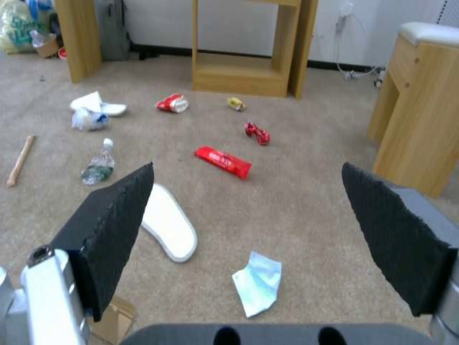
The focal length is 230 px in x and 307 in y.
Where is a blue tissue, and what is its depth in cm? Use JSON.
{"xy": [258, 282], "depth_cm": 52.8}
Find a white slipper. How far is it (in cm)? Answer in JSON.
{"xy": [169, 225], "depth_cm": 62.1}
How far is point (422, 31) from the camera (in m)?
0.771
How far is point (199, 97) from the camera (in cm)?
133.3
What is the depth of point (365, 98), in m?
1.590
